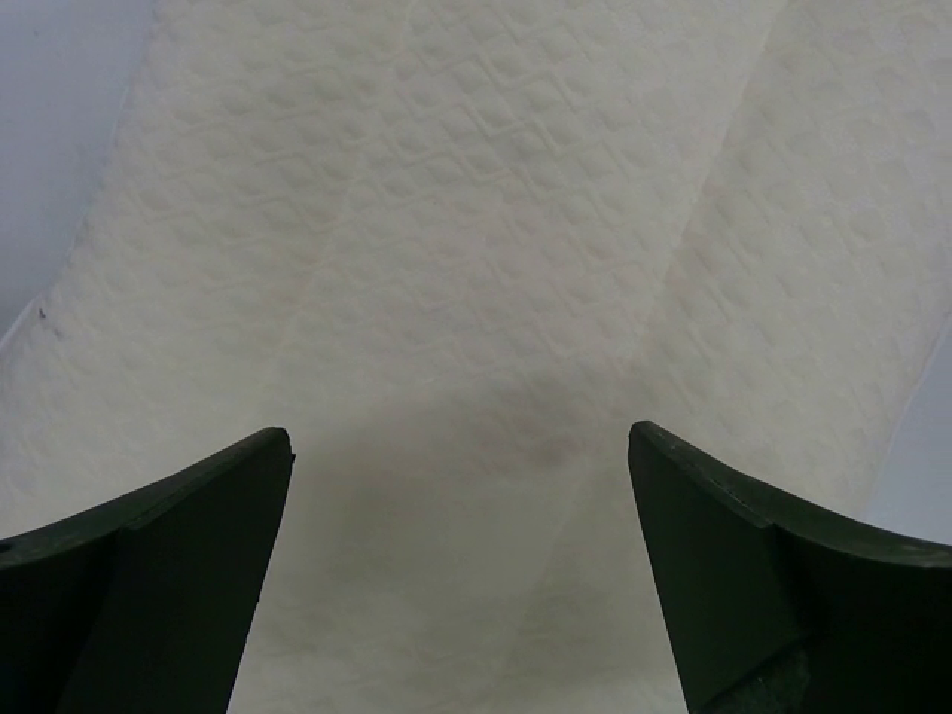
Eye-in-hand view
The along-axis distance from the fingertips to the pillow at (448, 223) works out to 3.5in.
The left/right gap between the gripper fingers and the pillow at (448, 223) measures 0.2in left.
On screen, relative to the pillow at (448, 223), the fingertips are lower.
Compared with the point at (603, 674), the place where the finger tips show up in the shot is higher.
